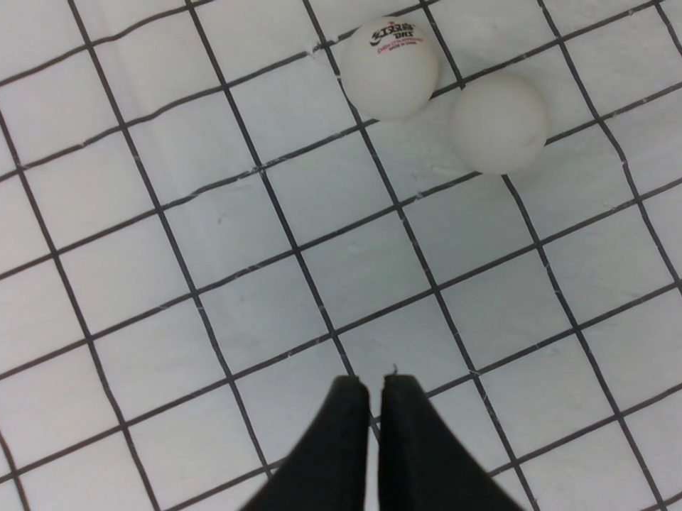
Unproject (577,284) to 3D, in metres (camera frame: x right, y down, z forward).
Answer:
(0.100, 0.012, 0.268)

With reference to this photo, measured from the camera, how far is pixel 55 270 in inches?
10.78

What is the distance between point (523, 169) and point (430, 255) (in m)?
0.055

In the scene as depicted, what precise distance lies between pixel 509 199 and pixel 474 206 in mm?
15

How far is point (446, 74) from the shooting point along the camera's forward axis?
28.0cm

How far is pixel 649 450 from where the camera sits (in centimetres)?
26.0

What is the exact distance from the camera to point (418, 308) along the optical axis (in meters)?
0.268

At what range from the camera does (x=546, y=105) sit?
277 mm

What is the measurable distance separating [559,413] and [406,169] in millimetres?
120

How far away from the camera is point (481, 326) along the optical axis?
267 mm

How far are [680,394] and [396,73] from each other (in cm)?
17.6

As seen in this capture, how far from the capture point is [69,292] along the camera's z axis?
0.273 m

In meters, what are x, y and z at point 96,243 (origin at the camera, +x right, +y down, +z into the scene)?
(-0.103, -0.005, 0.275)

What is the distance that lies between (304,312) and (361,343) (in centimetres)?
2.7

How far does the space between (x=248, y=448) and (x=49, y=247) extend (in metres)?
0.119

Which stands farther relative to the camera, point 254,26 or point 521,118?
point 254,26

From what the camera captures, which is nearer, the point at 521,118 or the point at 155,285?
the point at 521,118

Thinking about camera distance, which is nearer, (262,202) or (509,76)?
(509,76)

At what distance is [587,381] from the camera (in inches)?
10.36

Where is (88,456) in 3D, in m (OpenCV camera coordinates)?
(-0.102, 0.082, 0.264)

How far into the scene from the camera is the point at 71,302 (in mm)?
272
